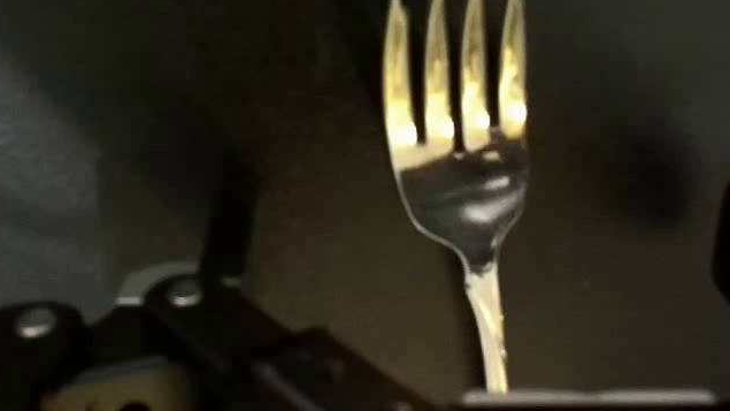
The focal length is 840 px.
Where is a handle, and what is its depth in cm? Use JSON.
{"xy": [484, 294], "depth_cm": 17.1}
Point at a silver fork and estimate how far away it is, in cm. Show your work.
Position in the image: (458, 179)
Edge pixels: (397, 186), (528, 182)
Span in the image = √((528 − 397)² + (186 − 182)²) = 131 px
True span ≈ 2.6 cm
Depth = focal length × true span ÷ span in the image = 840 × 2.6 ÷ 131 = 16.7 cm
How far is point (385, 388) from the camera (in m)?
0.089
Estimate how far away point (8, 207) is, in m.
0.156
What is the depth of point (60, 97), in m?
0.151
